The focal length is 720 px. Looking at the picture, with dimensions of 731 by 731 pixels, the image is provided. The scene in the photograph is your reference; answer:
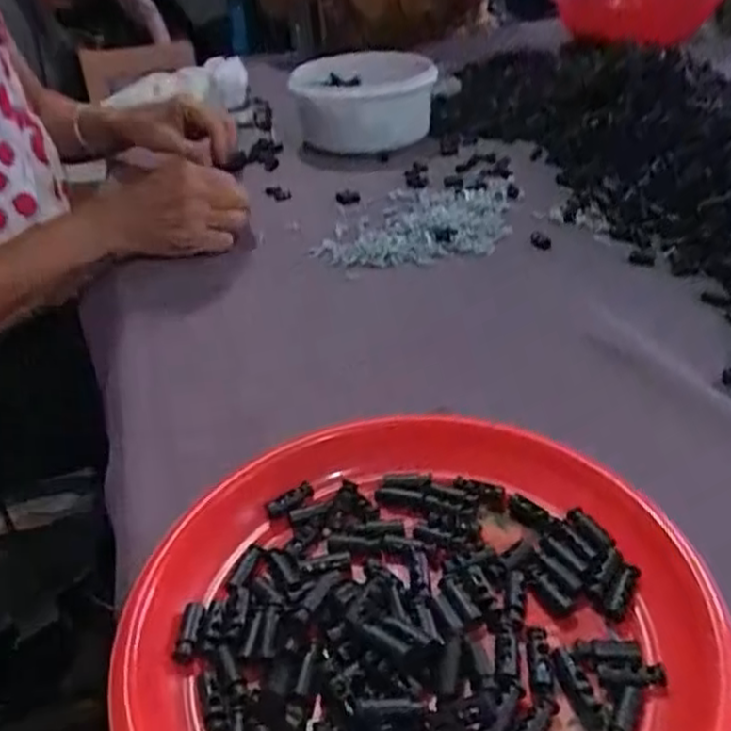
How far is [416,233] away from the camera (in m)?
0.615

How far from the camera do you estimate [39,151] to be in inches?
28.53

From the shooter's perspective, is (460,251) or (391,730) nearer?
(391,730)

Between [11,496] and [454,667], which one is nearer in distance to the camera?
[454,667]

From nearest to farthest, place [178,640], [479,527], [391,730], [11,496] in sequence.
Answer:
1. [391,730]
2. [178,640]
3. [479,527]
4. [11,496]

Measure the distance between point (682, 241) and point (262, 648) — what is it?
0.431 meters

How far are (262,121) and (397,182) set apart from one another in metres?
0.293

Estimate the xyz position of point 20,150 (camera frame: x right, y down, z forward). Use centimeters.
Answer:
(-31.5, -19.6, 65.6)

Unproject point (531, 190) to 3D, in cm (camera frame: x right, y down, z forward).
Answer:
(15.4, -16.2, 66.7)

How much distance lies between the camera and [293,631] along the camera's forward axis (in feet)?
0.954

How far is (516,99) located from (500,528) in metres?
0.683

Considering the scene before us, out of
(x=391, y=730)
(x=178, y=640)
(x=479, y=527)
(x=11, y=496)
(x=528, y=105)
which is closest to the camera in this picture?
(x=391, y=730)

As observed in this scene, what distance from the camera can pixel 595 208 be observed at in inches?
23.56

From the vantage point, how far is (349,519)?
0.346m

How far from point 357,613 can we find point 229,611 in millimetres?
57

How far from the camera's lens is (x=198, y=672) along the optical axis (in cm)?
28.8

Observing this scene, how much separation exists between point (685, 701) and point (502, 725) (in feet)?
0.213

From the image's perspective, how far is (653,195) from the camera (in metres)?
0.579

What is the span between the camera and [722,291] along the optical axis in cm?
49.0

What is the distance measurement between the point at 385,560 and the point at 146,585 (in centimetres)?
10.3

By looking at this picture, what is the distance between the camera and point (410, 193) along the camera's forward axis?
68.3cm

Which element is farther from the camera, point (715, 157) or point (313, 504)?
point (715, 157)

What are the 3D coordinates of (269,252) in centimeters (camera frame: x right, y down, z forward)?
(-8.1, -9.6, 61.2)
